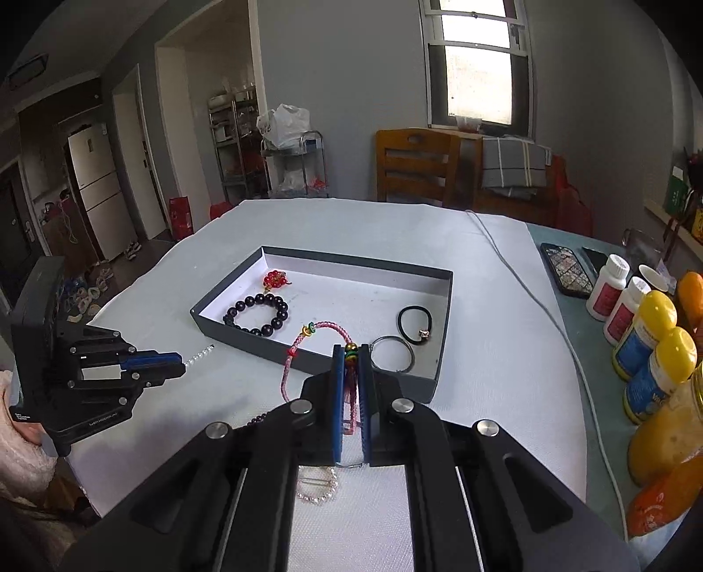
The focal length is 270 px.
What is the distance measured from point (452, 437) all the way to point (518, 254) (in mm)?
465

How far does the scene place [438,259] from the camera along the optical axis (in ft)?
1.39

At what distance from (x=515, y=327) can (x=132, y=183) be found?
365.9cm

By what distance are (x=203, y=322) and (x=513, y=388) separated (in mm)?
360

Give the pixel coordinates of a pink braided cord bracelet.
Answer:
(308, 348)

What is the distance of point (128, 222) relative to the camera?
252.9 centimetres

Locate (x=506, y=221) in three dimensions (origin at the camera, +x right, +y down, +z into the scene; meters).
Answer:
(0.360, -0.152, 0.526)

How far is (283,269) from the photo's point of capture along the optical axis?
16.79 inches

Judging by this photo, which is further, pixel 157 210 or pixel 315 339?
pixel 157 210

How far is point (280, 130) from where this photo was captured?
1.08 m

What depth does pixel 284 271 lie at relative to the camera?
0.42 metres

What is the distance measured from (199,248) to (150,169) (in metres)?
3.13

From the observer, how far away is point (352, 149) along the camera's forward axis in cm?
127.7

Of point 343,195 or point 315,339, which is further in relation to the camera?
point 343,195

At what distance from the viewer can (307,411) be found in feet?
0.23

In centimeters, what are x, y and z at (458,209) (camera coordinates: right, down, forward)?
(52.1, -37.6, 116.7)

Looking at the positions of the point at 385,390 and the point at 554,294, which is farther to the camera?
the point at 554,294

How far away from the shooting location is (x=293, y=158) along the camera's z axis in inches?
49.93
